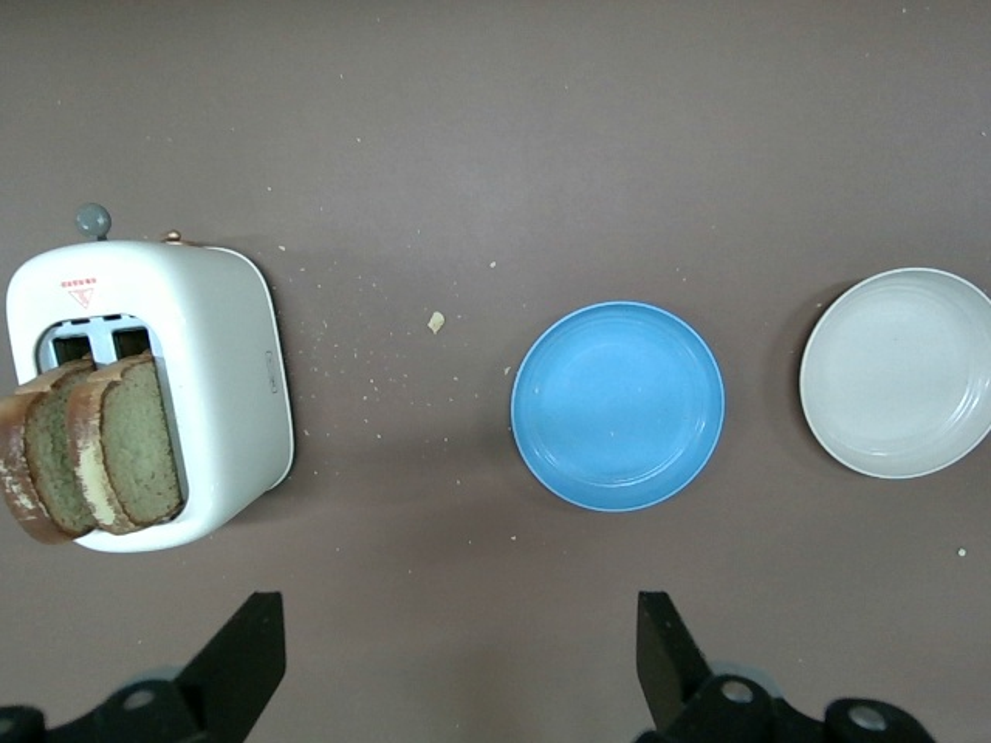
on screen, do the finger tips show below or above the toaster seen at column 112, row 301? The finger tips appear below the toaster seen at column 112, row 301 in the picture.
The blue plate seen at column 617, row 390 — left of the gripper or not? no
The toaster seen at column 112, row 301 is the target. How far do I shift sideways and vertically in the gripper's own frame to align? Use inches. The gripper should go 10.0 inches left and 3.7 inches up.
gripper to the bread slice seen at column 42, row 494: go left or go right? My answer: left.
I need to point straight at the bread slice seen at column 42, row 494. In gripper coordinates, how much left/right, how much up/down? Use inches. It's 10.4 inches left and 0.9 inches down.
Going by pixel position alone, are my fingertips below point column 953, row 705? No.
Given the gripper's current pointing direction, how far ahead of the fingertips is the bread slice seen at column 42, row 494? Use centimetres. Around 18.8 centimetres to go.
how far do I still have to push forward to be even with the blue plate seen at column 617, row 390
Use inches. Estimated 16.1 inches.
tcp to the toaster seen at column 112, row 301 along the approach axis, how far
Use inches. The toaster seen at column 112, row 301 is 9.7 inches ahead.
